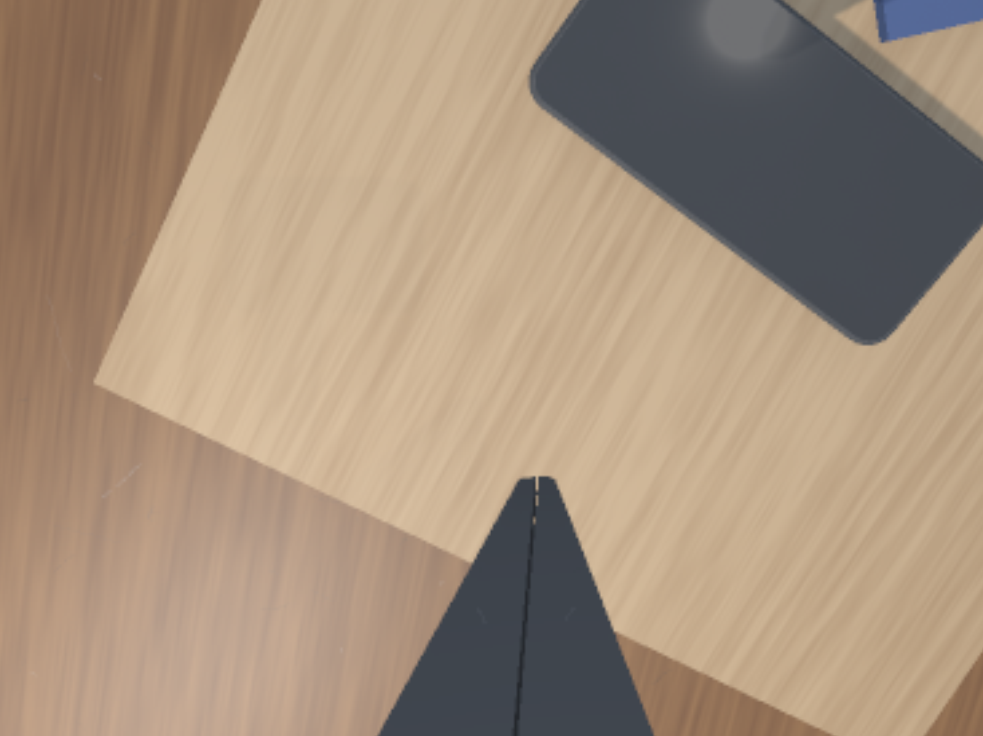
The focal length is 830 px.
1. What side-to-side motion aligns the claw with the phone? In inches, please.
Right 2.5 in
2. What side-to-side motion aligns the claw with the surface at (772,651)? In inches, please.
Right 3.0 in
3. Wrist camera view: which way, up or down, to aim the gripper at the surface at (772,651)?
Down
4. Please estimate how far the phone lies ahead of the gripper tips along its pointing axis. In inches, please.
4.6 in
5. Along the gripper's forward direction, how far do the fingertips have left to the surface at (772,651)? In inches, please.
2.9 in
